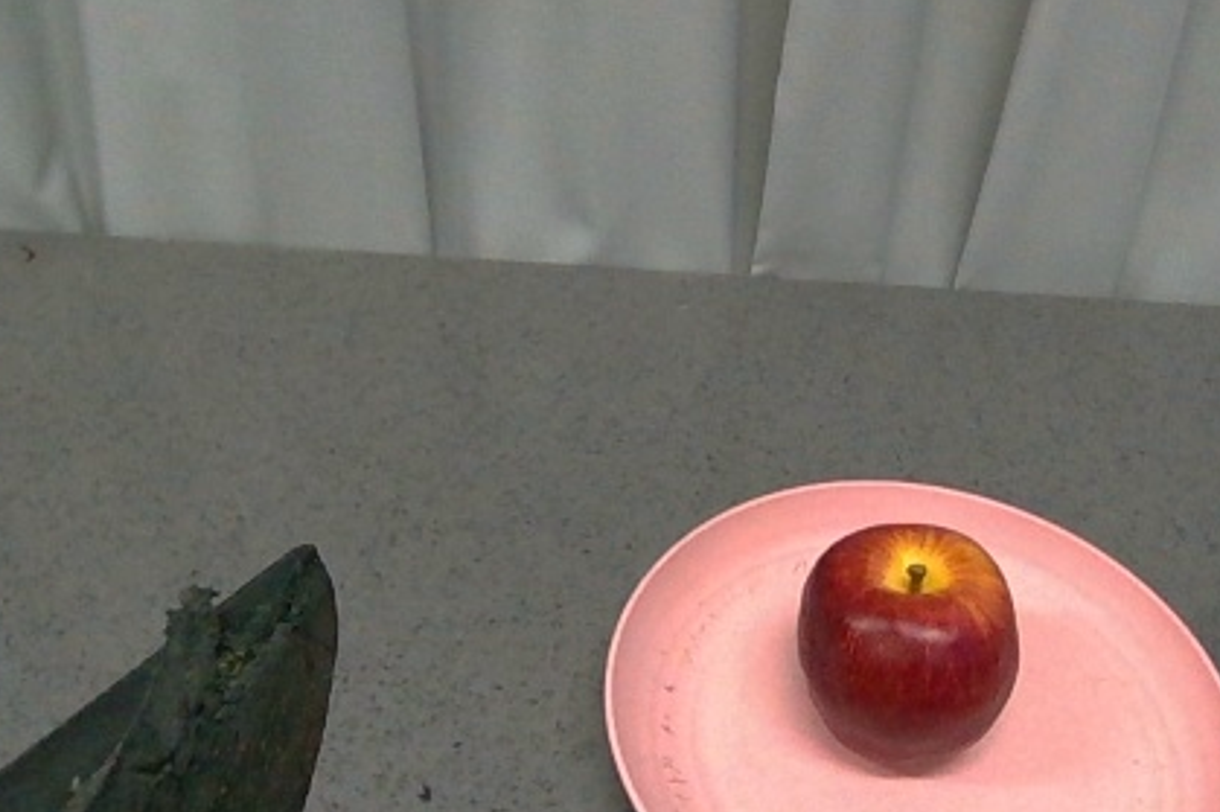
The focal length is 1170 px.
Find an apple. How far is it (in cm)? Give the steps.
Location: (906, 603)
Edge pixels: (908, 525), (908, 769)
Size in pixels = 769 - 525 = 244 px
Physical size ~ 8.4 cm
Depth = focal length * physical size / size in pixels = 1170 * 8.4 / 244 = 40.3 cm
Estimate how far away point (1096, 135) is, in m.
0.661
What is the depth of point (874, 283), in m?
0.727
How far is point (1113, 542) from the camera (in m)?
0.538
